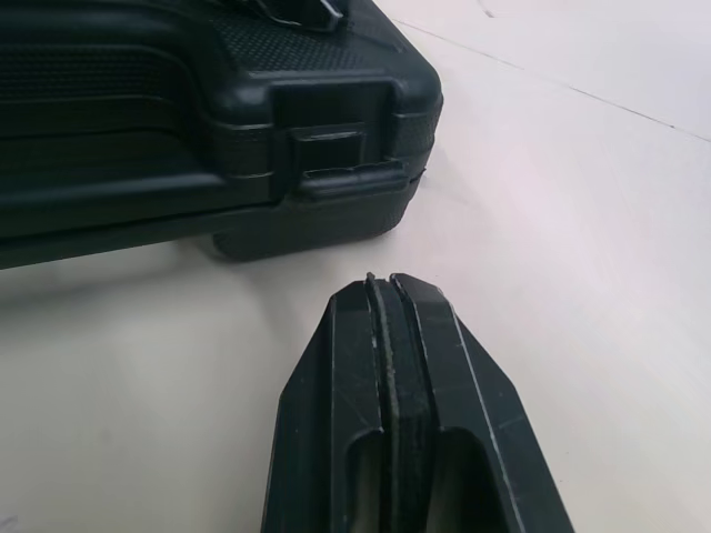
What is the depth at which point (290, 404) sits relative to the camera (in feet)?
0.203

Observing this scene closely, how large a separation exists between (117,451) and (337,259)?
83 millimetres

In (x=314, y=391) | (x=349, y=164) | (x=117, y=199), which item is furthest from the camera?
(x=349, y=164)

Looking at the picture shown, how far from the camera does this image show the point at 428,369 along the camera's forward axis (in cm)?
6.2

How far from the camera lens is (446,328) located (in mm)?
69

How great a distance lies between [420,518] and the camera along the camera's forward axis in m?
0.058

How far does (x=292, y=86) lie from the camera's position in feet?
0.343

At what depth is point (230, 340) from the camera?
120 millimetres

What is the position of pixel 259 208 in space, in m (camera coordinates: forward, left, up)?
(0.120, 0.026, 0.016)

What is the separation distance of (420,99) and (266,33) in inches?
1.79

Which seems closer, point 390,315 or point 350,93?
point 390,315

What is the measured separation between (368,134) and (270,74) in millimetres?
31

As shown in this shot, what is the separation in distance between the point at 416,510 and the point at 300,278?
0.302 feet

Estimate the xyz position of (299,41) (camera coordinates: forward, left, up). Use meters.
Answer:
(0.118, 0.015, 0.061)

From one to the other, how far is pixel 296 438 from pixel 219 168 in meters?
0.074

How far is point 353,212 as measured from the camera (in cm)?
13.6

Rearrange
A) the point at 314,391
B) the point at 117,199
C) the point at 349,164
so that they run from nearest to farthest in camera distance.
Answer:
the point at 314,391 → the point at 117,199 → the point at 349,164

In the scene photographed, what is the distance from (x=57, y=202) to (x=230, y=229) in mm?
41

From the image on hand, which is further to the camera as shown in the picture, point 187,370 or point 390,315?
point 187,370

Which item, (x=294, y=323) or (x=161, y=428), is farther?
(x=294, y=323)

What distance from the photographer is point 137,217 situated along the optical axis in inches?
4.15

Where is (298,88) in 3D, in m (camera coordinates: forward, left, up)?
(0.105, 0.014, 0.043)

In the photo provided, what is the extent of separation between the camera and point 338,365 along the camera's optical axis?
2.46 inches
